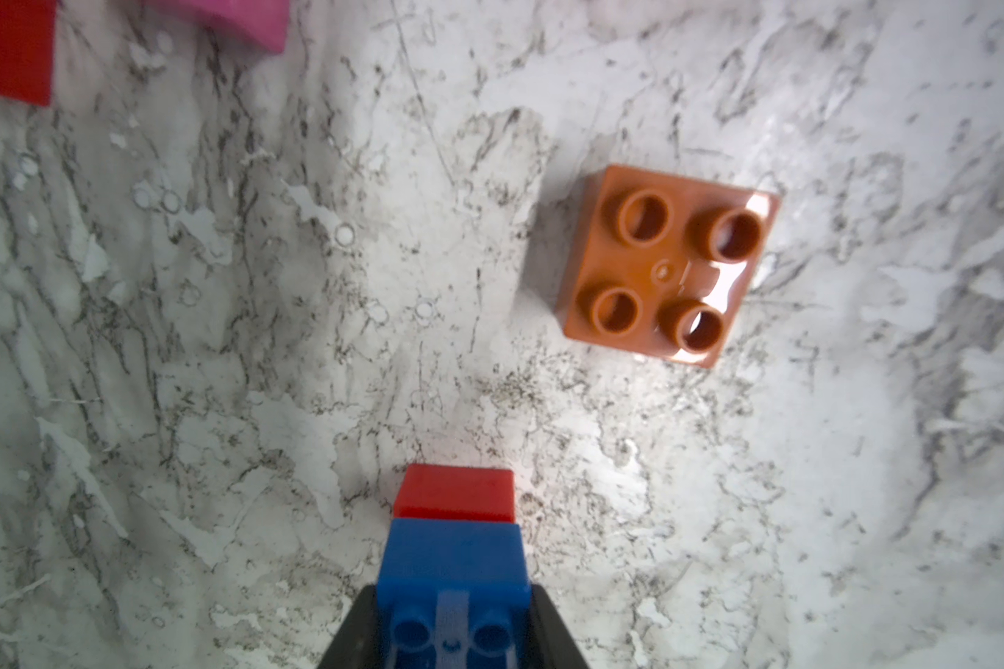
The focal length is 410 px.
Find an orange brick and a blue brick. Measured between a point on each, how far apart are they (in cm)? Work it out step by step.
Orange brick: pixel (669, 239), depth ≈ 7.5 cm
Blue brick: pixel (453, 577), depth ≈ 8.3 cm
Difference across the image ≈ 7.3 cm
Depth difference = 8.3 - 7.5 = 0.8 cm
Distance = √(difference across the image² + depth difference²) = √(7.3² + 0.8²) = 7.3 cm
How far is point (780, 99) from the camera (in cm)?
8.1
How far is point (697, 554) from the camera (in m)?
0.118
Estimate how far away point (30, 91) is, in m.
0.092
